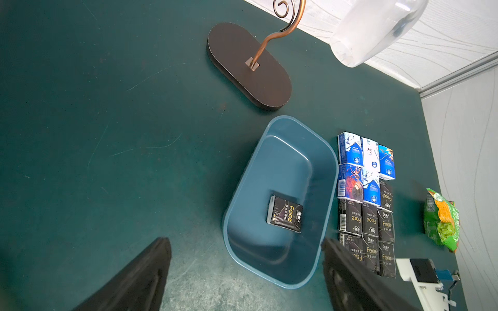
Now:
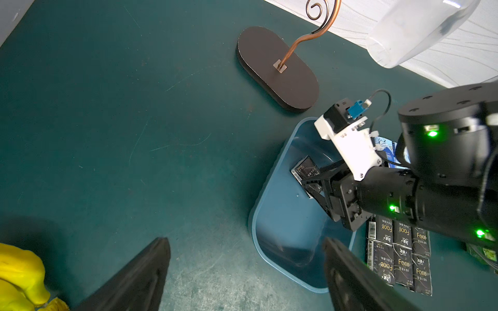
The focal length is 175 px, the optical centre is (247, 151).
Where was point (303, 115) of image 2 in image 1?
[276, 113]
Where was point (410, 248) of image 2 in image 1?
[377, 236]
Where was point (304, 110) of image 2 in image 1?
[277, 108]
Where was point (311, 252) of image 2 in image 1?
[285, 249]
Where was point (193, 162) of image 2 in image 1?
[161, 165]
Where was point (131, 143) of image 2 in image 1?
[89, 148]
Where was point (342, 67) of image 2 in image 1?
[314, 65]
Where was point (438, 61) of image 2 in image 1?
[399, 60]
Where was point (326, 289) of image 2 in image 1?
[299, 284]
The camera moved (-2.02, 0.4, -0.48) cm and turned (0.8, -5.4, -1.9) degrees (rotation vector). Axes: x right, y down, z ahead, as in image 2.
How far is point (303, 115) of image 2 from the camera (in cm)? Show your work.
Same point in image 1: (276, 113)
Lens distortion: small
With the camera's turn undone = (276, 113) rotated by (-0.8, 5.4, 1.9) degrees = (294, 116)
Shift in x = 294 − 303 = -9 px, too small to triangulate
Estimated depth ≈ 38.8 cm
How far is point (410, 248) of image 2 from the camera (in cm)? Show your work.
Same point in image 1: (377, 236)
Lens distortion: small, but non-square pixels can throw off triangulation
Estimated depth ≈ 36.2 cm
